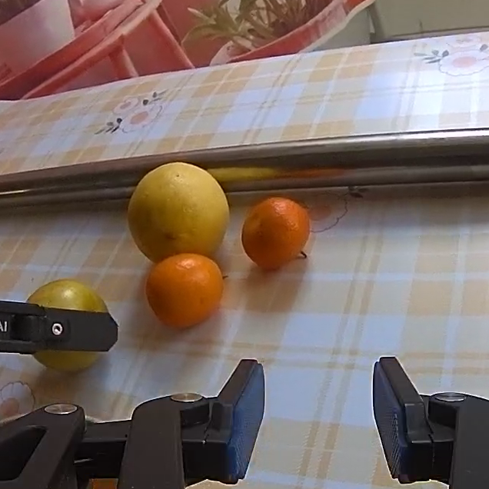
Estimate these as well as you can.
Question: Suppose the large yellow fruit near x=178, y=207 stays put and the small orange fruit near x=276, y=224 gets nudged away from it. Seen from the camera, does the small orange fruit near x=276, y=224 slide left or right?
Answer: Right.

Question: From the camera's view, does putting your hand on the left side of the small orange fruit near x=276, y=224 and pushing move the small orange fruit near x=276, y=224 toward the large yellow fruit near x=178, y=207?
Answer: No.

